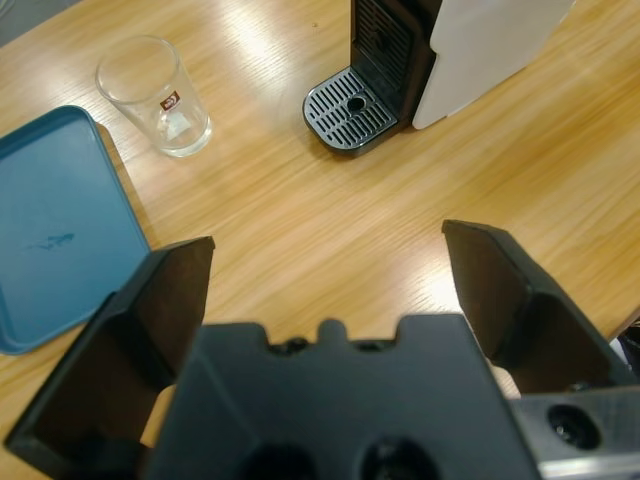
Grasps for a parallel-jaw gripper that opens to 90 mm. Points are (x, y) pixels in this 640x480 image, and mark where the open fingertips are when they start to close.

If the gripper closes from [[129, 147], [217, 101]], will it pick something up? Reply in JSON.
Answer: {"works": false, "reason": "slips"}

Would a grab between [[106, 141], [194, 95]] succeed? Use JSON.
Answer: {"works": false, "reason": "finger_hits_object"}

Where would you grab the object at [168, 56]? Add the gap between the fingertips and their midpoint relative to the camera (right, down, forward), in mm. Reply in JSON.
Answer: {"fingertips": [[111, 118], [195, 67]], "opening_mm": 90, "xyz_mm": [-159, -154, 272]}

